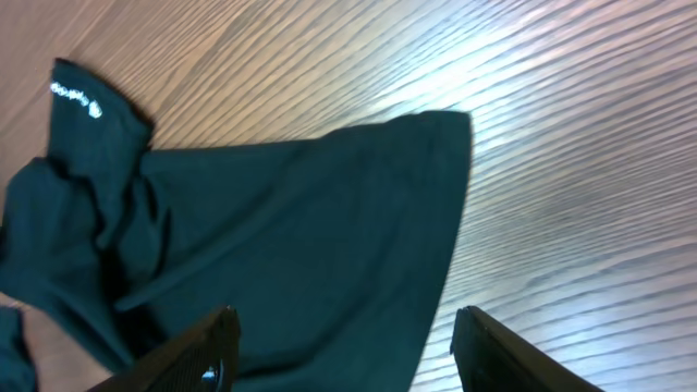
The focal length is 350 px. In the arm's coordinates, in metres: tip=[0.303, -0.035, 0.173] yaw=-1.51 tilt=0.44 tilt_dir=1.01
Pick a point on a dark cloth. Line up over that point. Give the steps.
Dark cloth: pixel (296, 232)
Where the gripper would land: (434, 200)
Gap right in the image ≈ -0.118 m
Gap up in the image ≈ -0.038 m
Image right, in the arm's axes = (cos(yaw), sin(yaw)) = (cos(-1.51), sin(-1.51)) = (0.061, -0.998)
Image up, in the arm's axes = (-sin(yaw), cos(yaw)) = (0.998, 0.061)
Move = gap right × image right + gap up × image up = -0.118 × (0.061, -0.998) + (-0.038) × (0.998, 0.061) = (-0.045, 0.115) m
Target = tip + move = (0.303, -0.035) + (-0.045, 0.115) = (0.258, 0.080) m
Length of the move = √((-0.045)² + 0.115²) = 0.123 m
Already lined up (within 0.02 m)? 0.123 ≥ 0.02, so no
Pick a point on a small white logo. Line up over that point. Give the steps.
Small white logo: pixel (73, 94)
Where the gripper would land: (434, 200)
Gap right in the image ≈ -0.386 m
Gap up in the image ≈ 0.090 m
Image right, in the arm's axes = (cos(yaw), sin(yaw)) = (cos(-1.51), sin(-1.51)) = (0.061, -0.998)
Image up, in the arm's axes = (-sin(yaw), cos(yaw)) = (0.998, 0.061)
Move = gap right × image right + gap up × image up = -0.386 × (0.061, -0.998) + 0.090 × (0.998, 0.061) = (0.066, 0.391) m
Target = tip + move = (0.303, -0.035) + (0.066, 0.391) = (0.369, 0.356) m
Length of the move = √(0.066² + 0.391²) = 0.397 m
Already lined up (within 0.02 m)? 0.397 ≥ 0.02, so no
